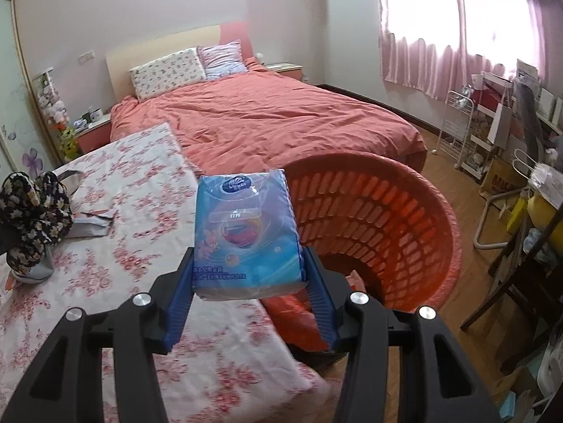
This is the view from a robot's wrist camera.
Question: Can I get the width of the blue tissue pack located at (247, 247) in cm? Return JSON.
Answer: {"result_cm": 5.1}

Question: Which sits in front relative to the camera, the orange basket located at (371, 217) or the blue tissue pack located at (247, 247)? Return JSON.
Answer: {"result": "blue tissue pack"}

